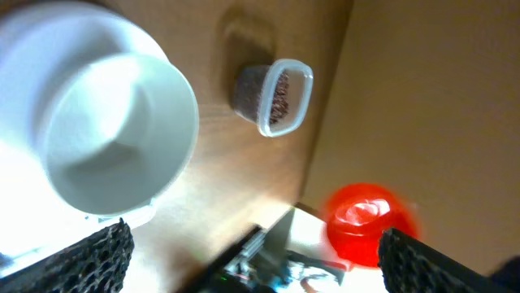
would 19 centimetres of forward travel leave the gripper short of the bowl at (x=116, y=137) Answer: nope
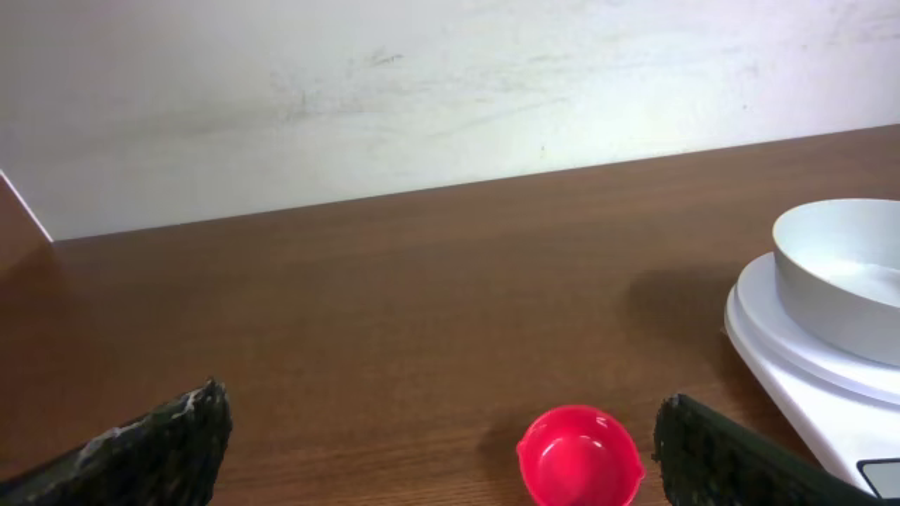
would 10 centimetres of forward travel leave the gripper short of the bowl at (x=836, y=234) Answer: yep
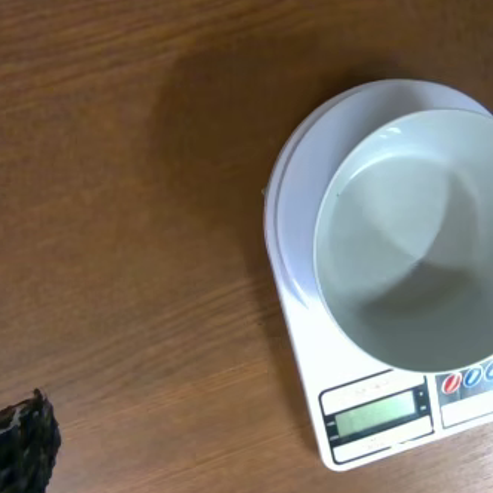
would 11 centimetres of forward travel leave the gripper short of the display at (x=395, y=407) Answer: yep
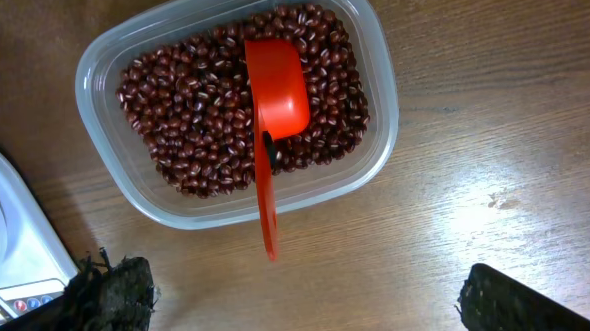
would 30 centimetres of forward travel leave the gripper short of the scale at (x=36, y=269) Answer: nope
